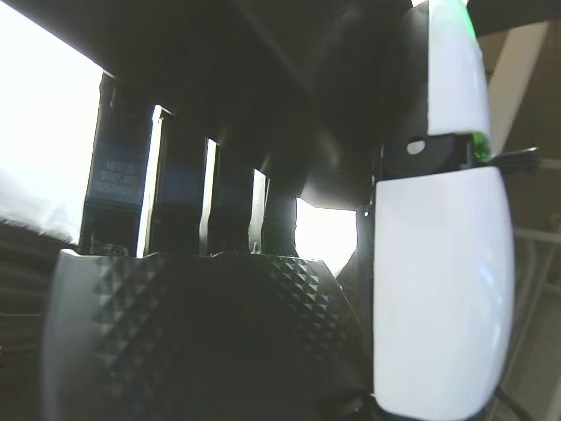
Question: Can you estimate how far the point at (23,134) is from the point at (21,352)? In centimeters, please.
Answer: 33.1 cm

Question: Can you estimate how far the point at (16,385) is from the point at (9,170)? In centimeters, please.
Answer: 33.2 cm

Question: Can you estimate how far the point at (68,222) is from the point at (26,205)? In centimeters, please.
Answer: 3.9 cm

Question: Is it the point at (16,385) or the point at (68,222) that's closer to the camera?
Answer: the point at (68,222)

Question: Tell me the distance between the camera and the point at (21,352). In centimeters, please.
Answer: 45.5 cm

